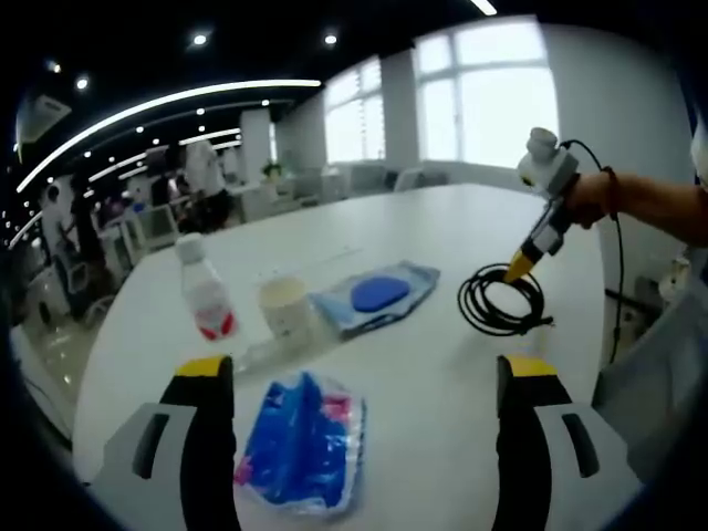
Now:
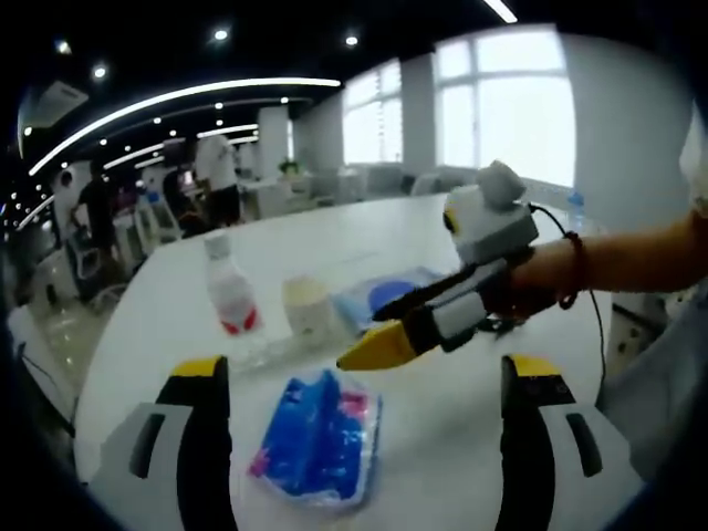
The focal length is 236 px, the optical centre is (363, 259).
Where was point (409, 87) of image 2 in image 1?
[390, 84]
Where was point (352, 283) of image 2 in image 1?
[334, 282]
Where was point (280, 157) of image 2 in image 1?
[263, 160]
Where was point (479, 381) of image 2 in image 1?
[468, 376]
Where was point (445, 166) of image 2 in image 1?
[428, 160]
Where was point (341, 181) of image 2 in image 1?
[324, 181]
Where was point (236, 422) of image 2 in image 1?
hidden
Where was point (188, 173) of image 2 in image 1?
[172, 180]
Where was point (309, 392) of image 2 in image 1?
[290, 396]
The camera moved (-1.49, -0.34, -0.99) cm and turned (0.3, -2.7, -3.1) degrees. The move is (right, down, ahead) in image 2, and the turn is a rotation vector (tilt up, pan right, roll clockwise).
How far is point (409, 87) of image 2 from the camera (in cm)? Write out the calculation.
Same point in image 1: (390, 84)
Lens distortion: too large to triangulate
Depth by eye ≈ 260.4 cm
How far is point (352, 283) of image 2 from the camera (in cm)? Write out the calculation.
Same point in image 1: (334, 282)
Lens distortion: small
With the camera's turn undone = (334, 282) rotated by (-0.3, 2.7, 3.1) degrees = (344, 282)
Disparity in x = 344 − 352 = -8 px, too small to triangulate
Depth by eye ≈ 45.8 cm
